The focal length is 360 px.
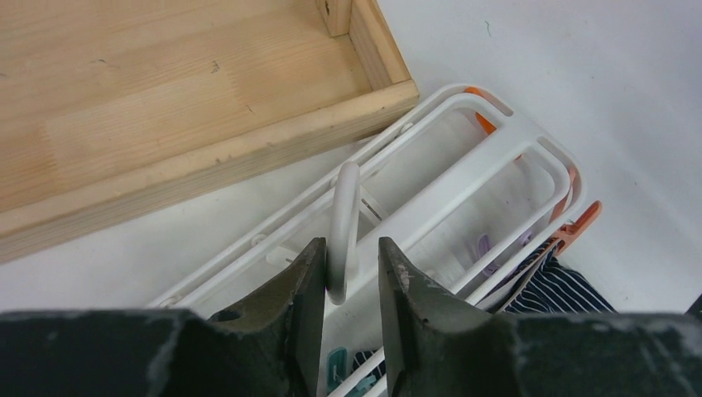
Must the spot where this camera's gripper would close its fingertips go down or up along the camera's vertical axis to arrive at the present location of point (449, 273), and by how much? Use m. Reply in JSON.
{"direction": "down", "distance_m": 0.042}

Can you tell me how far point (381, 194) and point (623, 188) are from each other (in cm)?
22.6

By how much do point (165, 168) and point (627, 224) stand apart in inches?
15.04

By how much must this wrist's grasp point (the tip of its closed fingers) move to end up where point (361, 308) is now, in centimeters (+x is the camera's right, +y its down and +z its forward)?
(0.6, 6.6, 13.0)

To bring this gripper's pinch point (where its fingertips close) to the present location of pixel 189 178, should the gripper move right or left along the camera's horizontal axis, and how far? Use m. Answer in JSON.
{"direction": "left", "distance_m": 0.111}

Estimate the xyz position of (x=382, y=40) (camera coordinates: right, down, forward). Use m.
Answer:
(0.020, -0.121, 0.270)

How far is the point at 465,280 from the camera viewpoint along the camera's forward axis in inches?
8.92

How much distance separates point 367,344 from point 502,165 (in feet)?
0.55

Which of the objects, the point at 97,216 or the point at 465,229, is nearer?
the point at 97,216

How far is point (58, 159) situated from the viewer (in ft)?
0.90

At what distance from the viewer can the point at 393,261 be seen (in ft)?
0.36

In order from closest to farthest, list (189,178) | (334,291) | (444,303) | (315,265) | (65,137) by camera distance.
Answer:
(444,303), (315,265), (334,291), (189,178), (65,137)

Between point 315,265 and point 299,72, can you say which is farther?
point 299,72

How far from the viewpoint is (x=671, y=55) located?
1.185ft

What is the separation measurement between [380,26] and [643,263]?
305mm

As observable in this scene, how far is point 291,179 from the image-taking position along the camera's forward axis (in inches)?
11.62

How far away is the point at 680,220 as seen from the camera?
1.067 feet

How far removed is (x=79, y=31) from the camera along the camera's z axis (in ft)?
0.97

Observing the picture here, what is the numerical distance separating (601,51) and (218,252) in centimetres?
40.6

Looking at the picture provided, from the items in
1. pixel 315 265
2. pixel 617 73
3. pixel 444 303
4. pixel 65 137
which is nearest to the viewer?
pixel 444 303

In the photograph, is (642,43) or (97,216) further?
(642,43)

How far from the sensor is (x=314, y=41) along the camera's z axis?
31.5 centimetres

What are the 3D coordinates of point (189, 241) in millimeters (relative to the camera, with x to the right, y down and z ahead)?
(-129, 32, 276)

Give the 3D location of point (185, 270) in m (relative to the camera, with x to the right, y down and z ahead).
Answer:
(-0.130, 0.054, 0.271)

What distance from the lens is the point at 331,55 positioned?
0.32m

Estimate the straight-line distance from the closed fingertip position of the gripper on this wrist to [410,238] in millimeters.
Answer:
98

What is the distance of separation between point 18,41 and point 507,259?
414 mm
